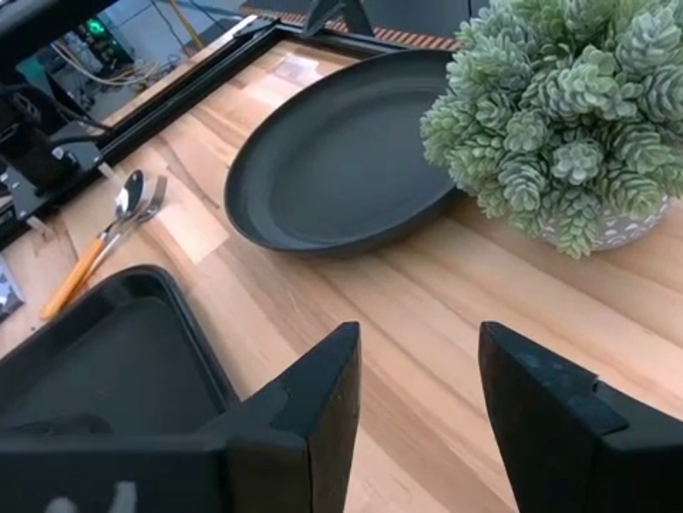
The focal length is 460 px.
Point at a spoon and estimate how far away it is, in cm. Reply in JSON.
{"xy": [127, 200], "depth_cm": 50.7}
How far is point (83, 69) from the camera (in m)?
3.372
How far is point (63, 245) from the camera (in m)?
0.522
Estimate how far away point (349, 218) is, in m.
0.370
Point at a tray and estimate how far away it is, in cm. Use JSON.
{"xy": [118, 365], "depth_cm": 36.4}
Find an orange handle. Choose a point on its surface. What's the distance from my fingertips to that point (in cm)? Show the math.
Where the fingertips would meet: at (427, 338), depth ≈ 10.9 cm
Orange handle: at (59, 301), depth ≈ 43.6 cm
Ahead = object depth − fingertip depth = 43.6 − 10.9 = 32.7 cm
Right of the fingertips ≈ -32.0 cm
Down from the fingertips ≈ 2.1 cm
Straight-line distance = √(ahead² + right² + down²) = √(32.7² + (-32.0)² + 2.1²) = 45.8 cm
